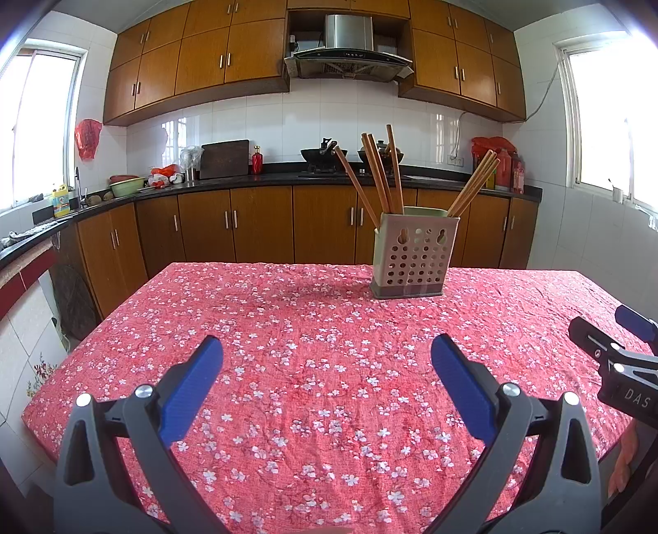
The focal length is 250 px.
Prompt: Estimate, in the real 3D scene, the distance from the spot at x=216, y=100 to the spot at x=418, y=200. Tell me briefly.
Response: Looks like 1.8m.

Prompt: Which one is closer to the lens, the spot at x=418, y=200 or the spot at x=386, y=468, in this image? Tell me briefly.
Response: The spot at x=386, y=468 is closer to the camera.

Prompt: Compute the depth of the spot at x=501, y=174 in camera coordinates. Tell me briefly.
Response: Looks like 1.6m.

